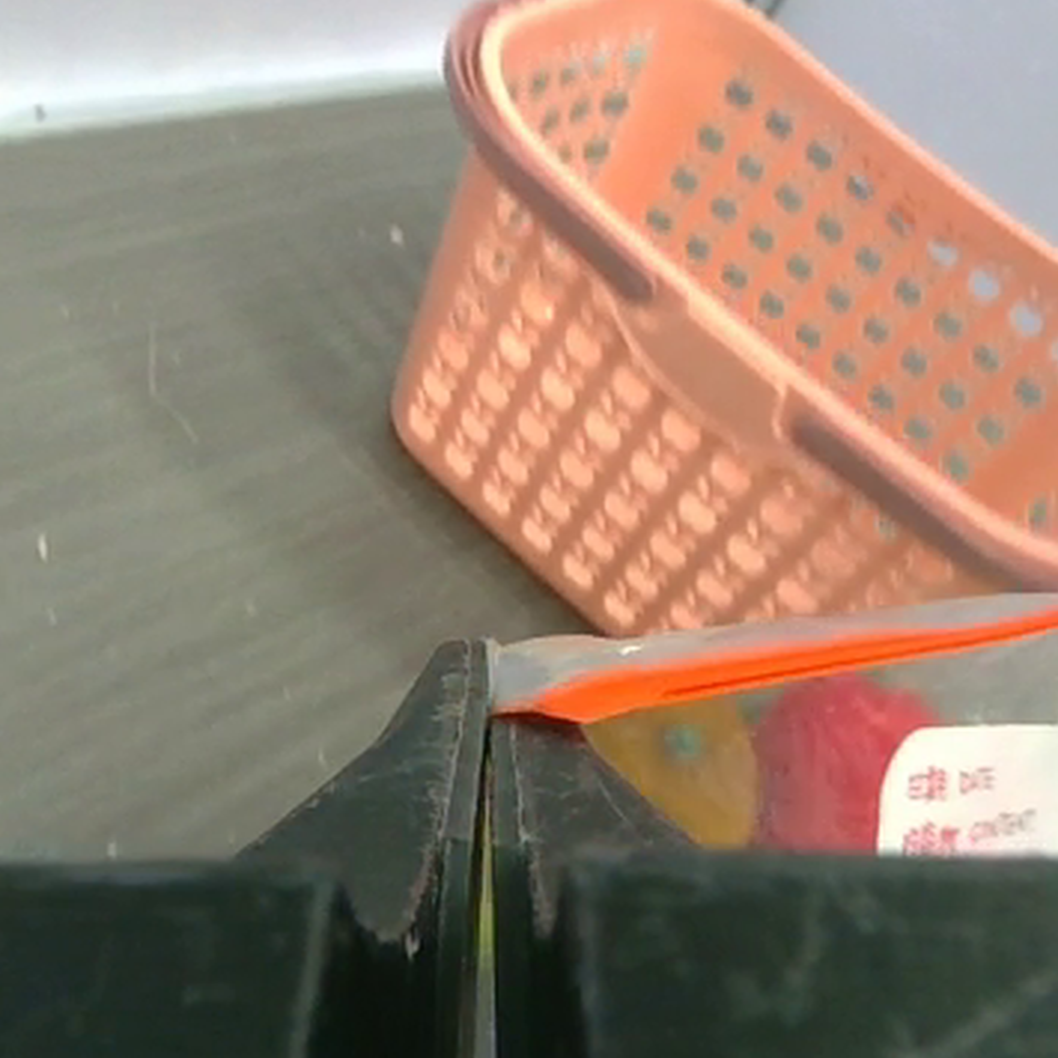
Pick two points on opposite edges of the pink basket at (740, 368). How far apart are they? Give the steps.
Physical span: about 23.5 cm
Edges: (582, 610), (929, 159)
Span in the image = sqrt((929 - 582)^2 + (610 - 159)^2) = 569 px
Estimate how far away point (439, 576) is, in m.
0.47
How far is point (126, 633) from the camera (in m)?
0.41
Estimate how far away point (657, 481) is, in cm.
40.8
